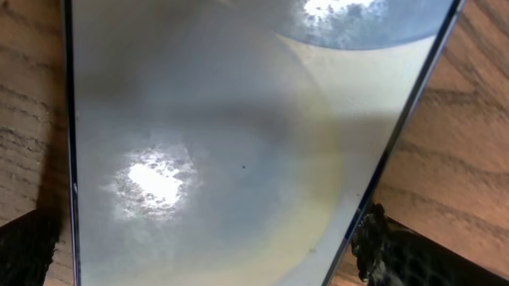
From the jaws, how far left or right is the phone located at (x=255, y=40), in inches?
Right by 0.4 in
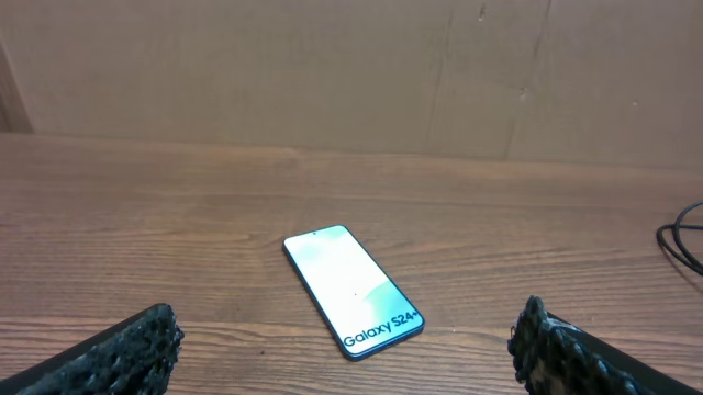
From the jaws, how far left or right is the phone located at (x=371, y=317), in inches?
Right by 0.6 in
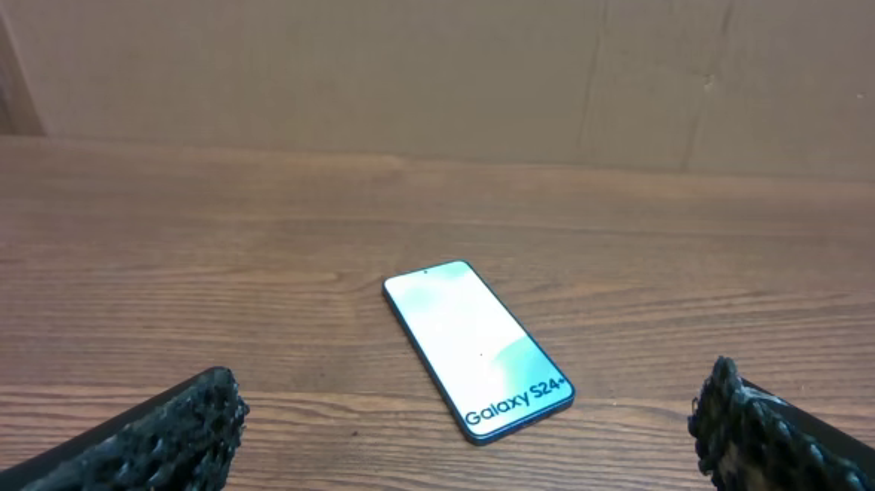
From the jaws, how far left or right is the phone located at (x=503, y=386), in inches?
Right by 0.6 in
